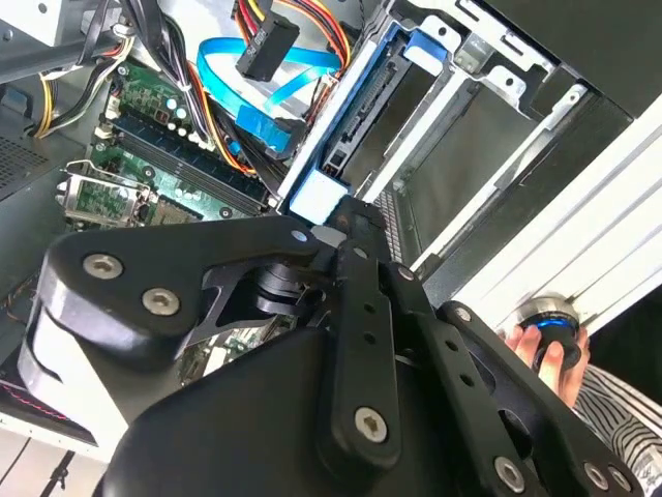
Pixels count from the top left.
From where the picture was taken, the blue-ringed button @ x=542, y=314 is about 42.0 centimetres away.
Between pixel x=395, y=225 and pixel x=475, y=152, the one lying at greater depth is pixel x=395, y=225.
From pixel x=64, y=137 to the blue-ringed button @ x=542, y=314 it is 48.4 centimetres.
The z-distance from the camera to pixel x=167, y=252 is 8.2 centimetres.
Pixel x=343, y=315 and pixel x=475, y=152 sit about 21.1 centimetres from each other.
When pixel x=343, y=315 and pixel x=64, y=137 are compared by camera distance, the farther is pixel x=64, y=137.
